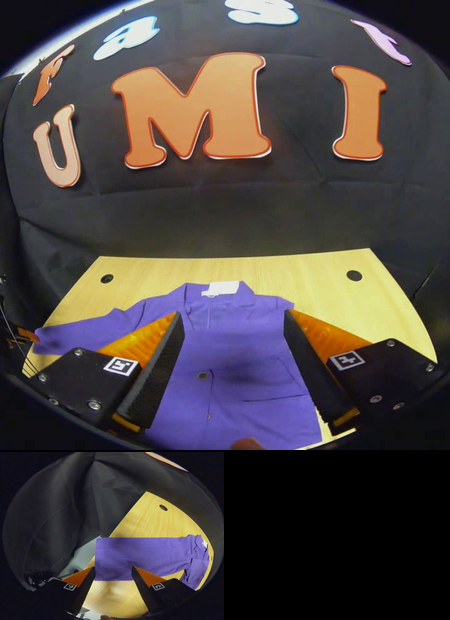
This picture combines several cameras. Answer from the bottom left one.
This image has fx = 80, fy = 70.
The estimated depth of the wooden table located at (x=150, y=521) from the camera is 10.3 in.
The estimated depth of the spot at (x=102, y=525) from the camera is 33.9 in.
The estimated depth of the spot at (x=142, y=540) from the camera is 8.5 in.
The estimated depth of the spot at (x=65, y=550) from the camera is 22.2 in.
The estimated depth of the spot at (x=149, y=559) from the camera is 7.1 in.
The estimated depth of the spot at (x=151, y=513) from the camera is 11.4 in.
